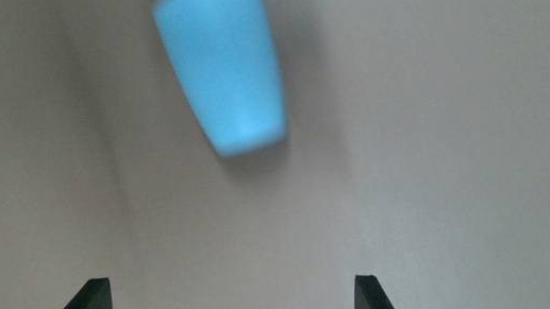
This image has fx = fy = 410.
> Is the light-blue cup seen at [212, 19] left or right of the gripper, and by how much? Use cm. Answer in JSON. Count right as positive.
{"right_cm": -1.8}
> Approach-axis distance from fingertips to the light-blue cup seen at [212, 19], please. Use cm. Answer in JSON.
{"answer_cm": 9.9}
